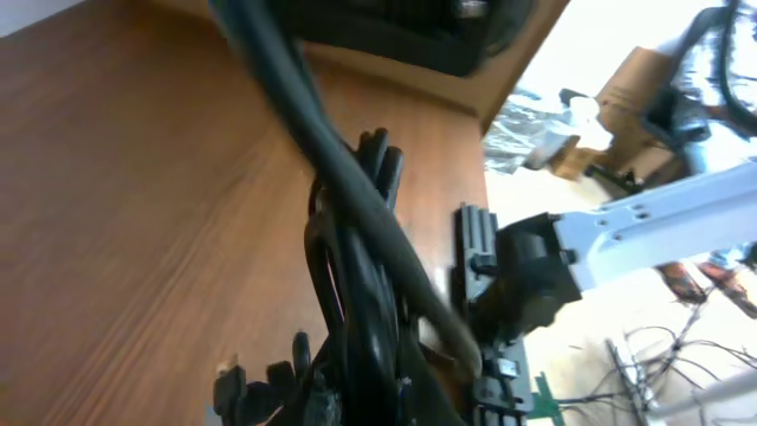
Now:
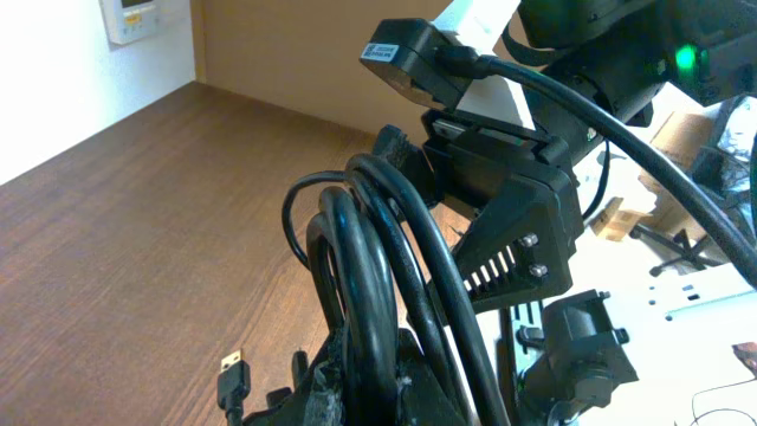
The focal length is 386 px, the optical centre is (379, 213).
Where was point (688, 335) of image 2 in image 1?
[631, 257]
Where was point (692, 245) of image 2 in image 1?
[638, 183]
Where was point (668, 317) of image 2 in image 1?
[618, 237]
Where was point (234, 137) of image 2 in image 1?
[167, 57]
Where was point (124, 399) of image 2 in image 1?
[43, 340]
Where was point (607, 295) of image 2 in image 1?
[558, 217]
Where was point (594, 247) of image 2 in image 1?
[549, 183]
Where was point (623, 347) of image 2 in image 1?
[571, 267]
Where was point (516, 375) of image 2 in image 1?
[467, 301]
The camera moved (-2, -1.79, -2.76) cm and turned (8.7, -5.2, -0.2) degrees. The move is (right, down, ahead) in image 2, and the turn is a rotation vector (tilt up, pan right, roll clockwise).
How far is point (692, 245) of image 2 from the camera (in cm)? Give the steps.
Same point in image 1: (638, 183)
Lens distortion: small
With the camera's turn undone = (638, 183) rotated by (-8.7, 5.2, 0.2) degrees = (692, 243)
Shift in y = 243 - 245 = -2 px, too small to triangulate
Estimated depth ≈ 217.2 cm
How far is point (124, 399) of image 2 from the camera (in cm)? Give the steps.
Same point in image 1: (43, 340)
Lens distortion: small
With the camera's turn undone = (43, 340) rotated by (-8.7, 5.2, 0.2) degrees = (82, 396)
Shift in x = 82 - 124 = -42 px
Pixels from centre = 82 - 379 = -297 px
Depth = (focal length × move right - pixels from centre × move ahead) / shift = (386 × (-2) - (-297) × (-2.76)) / (-42) = (-772 - 819.72) / (-42) = -1591.72 / (-42) = 37.9 cm
